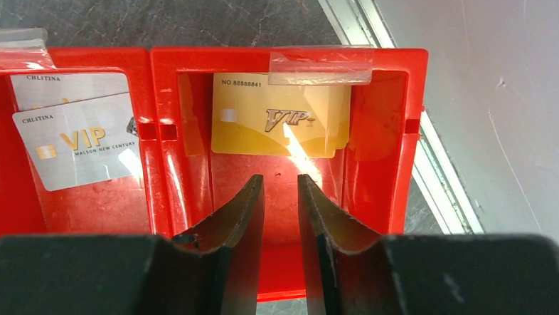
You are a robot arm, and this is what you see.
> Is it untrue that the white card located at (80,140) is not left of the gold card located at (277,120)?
Yes
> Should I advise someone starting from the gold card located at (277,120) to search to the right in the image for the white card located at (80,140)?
No
